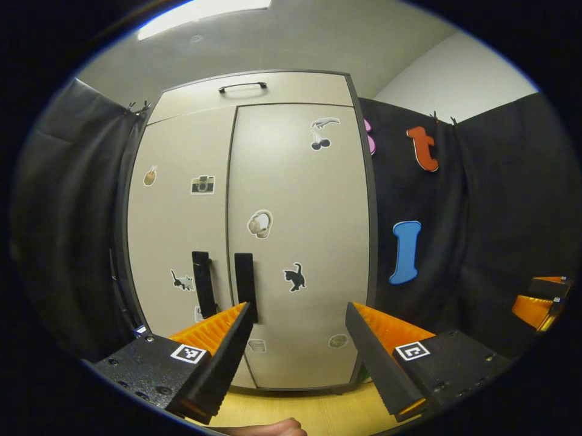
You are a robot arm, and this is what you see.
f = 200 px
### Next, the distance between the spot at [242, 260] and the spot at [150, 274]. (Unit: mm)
235 mm

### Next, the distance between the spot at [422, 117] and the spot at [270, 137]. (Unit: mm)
968 mm

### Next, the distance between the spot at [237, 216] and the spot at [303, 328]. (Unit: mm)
275 mm

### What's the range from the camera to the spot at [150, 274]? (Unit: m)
0.329 m

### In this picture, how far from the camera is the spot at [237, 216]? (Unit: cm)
34.3 cm

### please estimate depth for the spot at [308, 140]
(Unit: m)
0.353 m

